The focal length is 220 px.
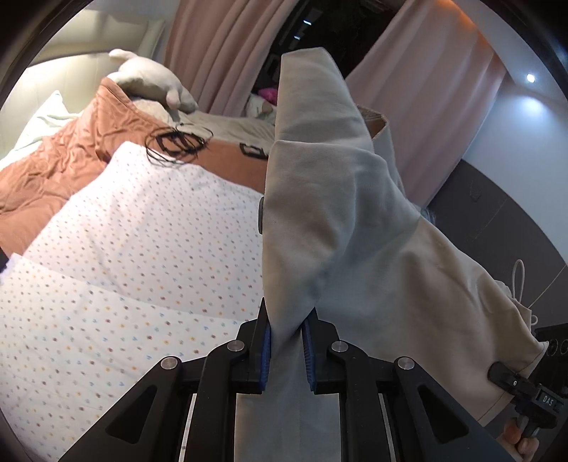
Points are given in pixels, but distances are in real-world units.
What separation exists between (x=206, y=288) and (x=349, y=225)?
0.389 m

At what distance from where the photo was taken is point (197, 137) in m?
0.719

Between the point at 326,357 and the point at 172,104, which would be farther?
the point at 172,104

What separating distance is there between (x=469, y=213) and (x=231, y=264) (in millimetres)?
1862

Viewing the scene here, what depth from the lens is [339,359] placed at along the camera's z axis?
0.231 feet

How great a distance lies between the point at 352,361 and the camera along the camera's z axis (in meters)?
0.068

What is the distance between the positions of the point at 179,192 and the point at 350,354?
662 millimetres

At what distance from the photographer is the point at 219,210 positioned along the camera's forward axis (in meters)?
0.618

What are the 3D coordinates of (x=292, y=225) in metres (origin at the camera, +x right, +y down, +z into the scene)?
(0.003, -0.010, 0.099)

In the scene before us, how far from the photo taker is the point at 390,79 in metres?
1.052

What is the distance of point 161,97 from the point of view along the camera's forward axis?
0.712 metres

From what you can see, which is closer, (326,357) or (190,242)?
(326,357)

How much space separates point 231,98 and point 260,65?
1.017 ft

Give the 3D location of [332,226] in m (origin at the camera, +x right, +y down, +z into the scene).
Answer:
(0.021, -0.009, 0.097)

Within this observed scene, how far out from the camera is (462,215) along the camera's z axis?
137.1 centimetres

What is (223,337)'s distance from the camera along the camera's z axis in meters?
0.360

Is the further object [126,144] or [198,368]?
[126,144]

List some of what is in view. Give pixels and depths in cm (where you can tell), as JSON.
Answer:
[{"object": "large pale beige cotton garment", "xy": [320, 199], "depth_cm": 9.7}, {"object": "rust-orange quilt", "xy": [71, 153]}]
